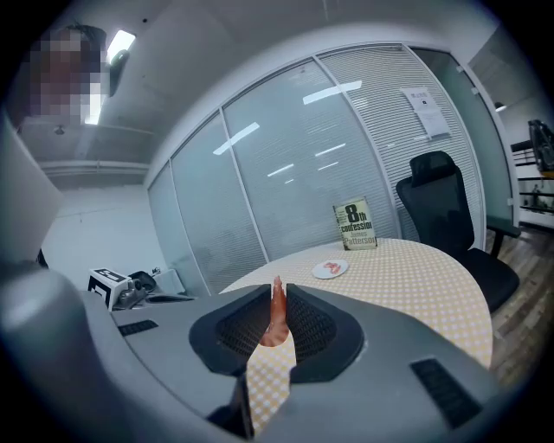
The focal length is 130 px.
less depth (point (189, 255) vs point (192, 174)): Point (192, 174)
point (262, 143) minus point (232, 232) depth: -22.1 centimetres
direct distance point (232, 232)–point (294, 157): 87.8 centimetres
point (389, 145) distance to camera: 69.5 centimetres
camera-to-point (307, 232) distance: 99.9 centimetres
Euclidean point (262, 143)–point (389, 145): 98.9 centimetres
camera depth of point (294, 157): 94.9 centimetres
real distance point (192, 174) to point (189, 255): 107.6 centimetres
